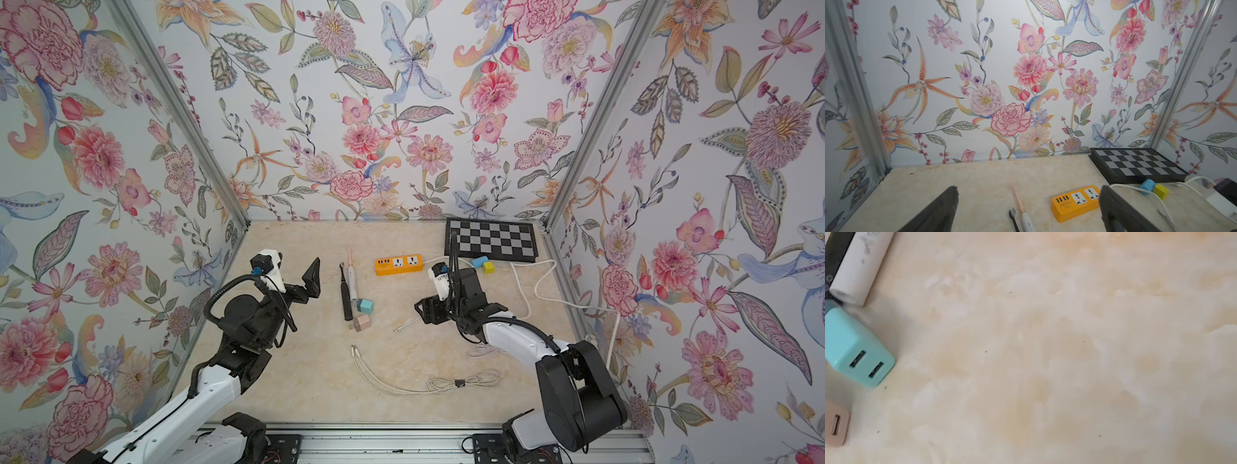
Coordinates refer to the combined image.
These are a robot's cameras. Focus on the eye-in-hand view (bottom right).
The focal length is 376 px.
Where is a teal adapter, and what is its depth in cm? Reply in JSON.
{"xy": [849, 346], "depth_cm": 22.4}
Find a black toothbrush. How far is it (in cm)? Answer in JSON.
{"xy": [828, 260], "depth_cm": 28.5}
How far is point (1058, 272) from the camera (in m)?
0.238
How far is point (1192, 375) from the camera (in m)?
0.192
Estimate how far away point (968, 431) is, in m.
0.224
